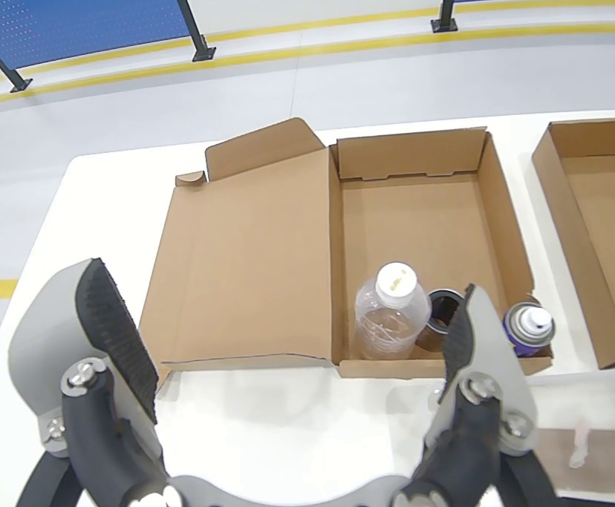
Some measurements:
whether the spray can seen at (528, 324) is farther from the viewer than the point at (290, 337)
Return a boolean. false
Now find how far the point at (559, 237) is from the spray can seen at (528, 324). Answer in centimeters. 22 centimeters
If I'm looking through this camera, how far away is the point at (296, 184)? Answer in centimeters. 50 centimeters
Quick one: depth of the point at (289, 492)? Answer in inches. 14 inches
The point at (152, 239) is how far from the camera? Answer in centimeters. 56 centimeters
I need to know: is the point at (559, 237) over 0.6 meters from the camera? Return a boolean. false
